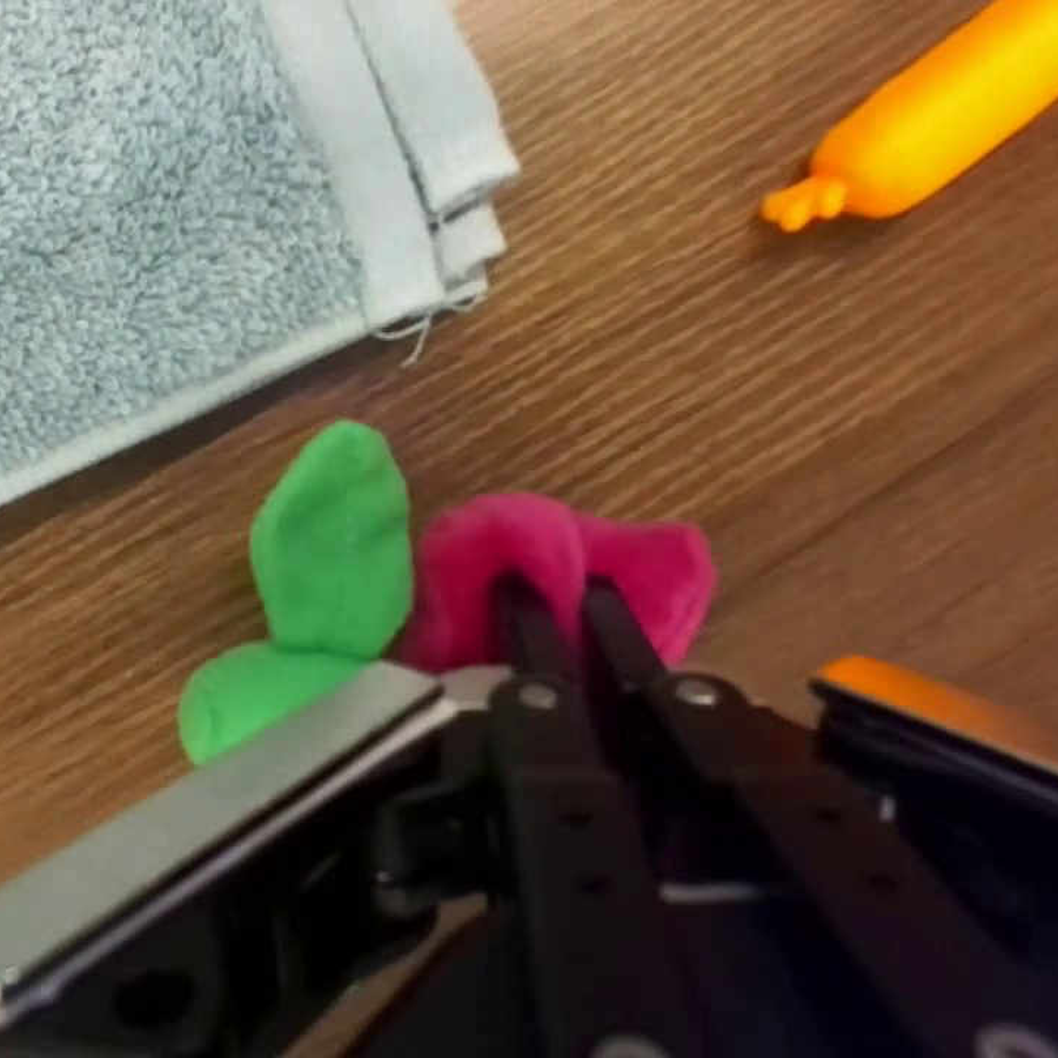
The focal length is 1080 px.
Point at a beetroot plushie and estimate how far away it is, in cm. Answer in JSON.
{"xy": [456, 579], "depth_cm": 17.1}
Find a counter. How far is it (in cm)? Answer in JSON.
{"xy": [939, 440], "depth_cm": 21.1}
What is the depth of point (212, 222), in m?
0.175
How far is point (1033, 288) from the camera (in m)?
0.208
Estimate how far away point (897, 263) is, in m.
0.205
